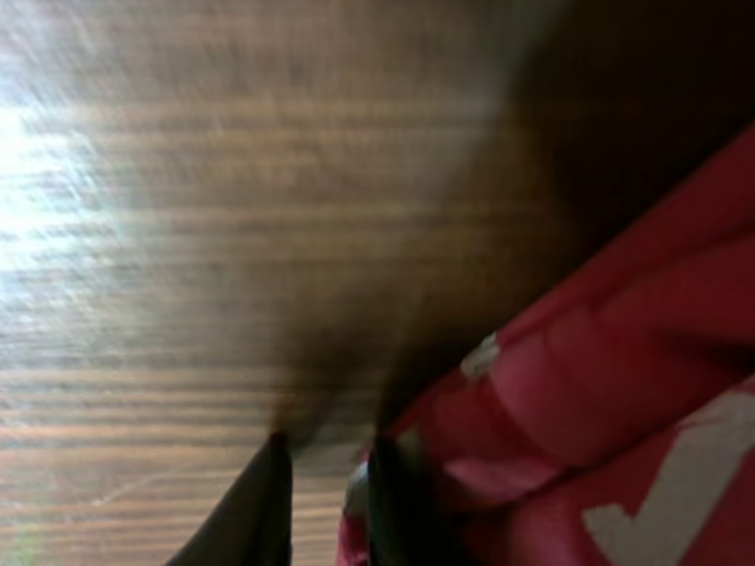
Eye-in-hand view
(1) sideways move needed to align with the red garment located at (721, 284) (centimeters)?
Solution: 4cm to the right
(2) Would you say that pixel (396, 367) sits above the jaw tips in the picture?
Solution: yes
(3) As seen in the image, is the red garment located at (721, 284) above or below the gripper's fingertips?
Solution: above
